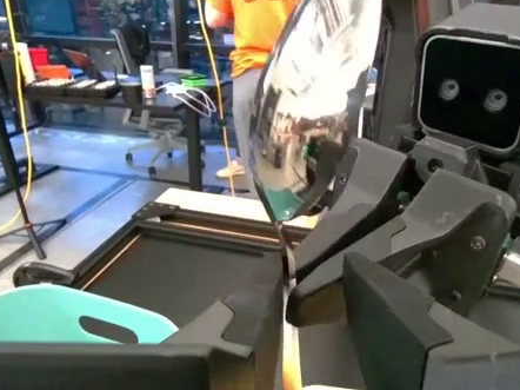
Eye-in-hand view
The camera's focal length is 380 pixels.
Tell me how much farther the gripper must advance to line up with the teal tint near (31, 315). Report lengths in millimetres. 175 mm.
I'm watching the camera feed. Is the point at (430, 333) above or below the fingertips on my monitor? Below.
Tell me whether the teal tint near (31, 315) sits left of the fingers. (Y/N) Y.
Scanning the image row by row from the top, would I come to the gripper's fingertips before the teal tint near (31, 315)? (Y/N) Y.
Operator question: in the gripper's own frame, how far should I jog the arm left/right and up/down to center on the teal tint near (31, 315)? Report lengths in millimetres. 223 mm to the left and 149 mm down.
